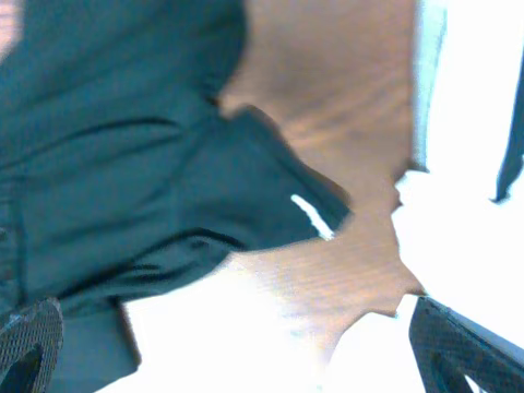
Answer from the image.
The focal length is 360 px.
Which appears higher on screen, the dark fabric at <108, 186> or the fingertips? The dark fabric at <108, 186>.
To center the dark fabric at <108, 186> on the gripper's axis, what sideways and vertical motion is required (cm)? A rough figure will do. Left by 13 centimeters / down by 7 centimeters.
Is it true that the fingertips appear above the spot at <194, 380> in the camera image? Yes.
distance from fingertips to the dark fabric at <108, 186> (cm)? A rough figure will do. About 30 centimeters.
